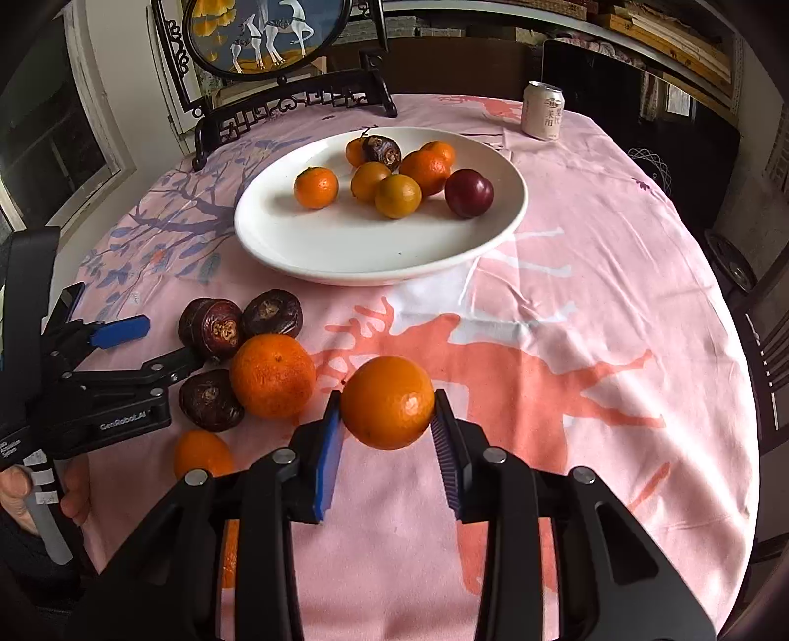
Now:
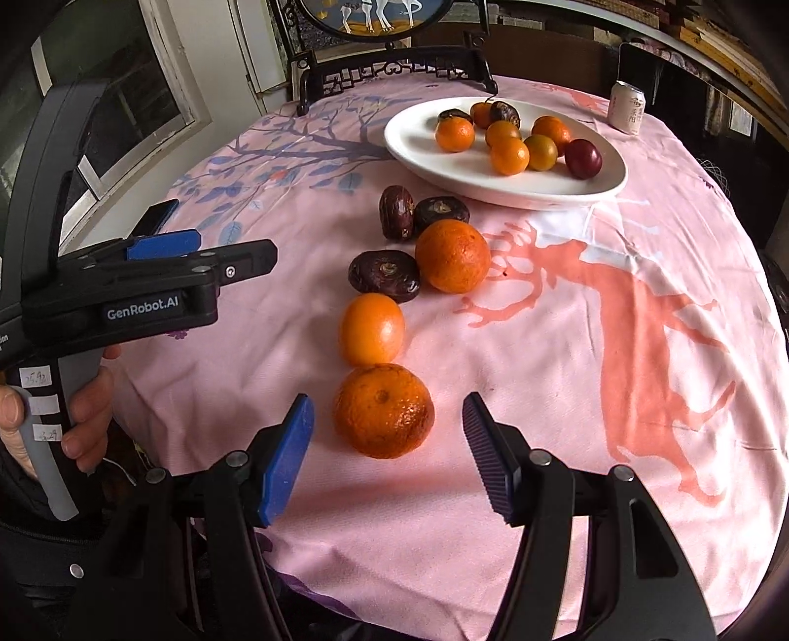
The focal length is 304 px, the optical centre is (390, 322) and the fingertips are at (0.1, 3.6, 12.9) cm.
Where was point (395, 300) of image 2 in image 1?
[215, 430]
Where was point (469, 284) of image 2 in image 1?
[282, 413]
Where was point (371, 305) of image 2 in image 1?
[185, 450]
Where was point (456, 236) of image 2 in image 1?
[255, 366]
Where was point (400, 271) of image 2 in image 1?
[220, 397]
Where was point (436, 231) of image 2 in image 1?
[238, 359]
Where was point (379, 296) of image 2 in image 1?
[197, 433]
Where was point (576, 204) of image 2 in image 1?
[439, 270]
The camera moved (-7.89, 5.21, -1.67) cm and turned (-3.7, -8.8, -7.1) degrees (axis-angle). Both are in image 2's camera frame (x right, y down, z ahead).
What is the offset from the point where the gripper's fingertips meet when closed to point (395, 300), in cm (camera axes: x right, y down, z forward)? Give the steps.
Same point in image 1: (215, 430)
Lens distortion: too large to triangulate
Estimated depth ≈ 17.3 cm
Right of the camera = (x − centre x) × depth ÷ focal length = (395 − 390) × 17.3 ÷ 304 = 0.3 cm
Down from the camera = (y − centre y) × depth ÷ focal length = (300 − 322) × 17.3 ÷ 304 = -1.3 cm
Offset = (right, down, depth) − fingertips = (0.3, -1.3, 17.3) − (0.1, 3.6, 12.9) = (0.2, -4.9, 4.4) cm
Between the fingers? no
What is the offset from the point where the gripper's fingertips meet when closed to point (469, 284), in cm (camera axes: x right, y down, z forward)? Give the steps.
Same point in image 1: (282, 413)
Lens distortion: small
With the camera's turn undone = (282, 413) rotated by (3.7, 8.8, 7.1) degrees = (325, 378)
Parallax in x = 325 − 469 = -144 px
Pixels from centre = 325 − 390 = -65 px
Depth = (focal length × move right − pixels from centre × move ahead) ÷ parallax = (304 × (-7.89) − (-65) × (-1.67)) ÷ (-144) = (-2398.56 − 108.55) ÷ (-144) = -2507.11 ÷ (-144) = 17.4 cm
Right of the camera = (x − centre x) × depth ÷ focal length = (469 − 390) × 17.4 ÷ 304 = 4.5 cm
Down from the camera = (y − centre y) × depth ÷ focal length = (284 − 322) × 17.4 ÷ 304 = -2.2 cm
Offset = (right, down, depth) − fingertips = (4.5, -2.2, 17.4) − (0.1, 3.6, 12.9) = (4.4, -5.8, 4.5) cm
Between the fingers? no
